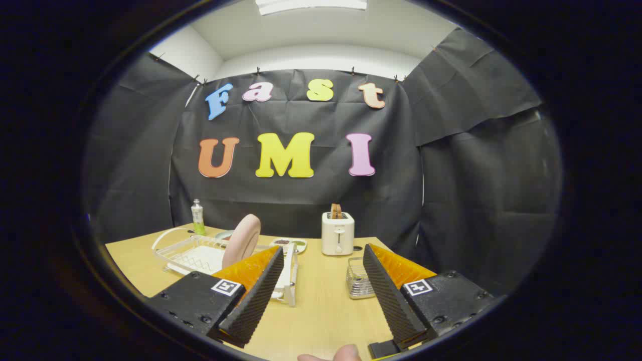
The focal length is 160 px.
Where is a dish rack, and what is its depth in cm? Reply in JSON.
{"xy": [357, 281], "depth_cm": 27.6}
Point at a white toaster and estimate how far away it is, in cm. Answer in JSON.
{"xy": [337, 228], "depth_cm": 55.7}
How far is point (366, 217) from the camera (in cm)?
92.0
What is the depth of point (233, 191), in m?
0.843
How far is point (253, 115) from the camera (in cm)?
89.0
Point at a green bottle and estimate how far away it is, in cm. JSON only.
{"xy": [197, 209], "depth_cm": 55.7}
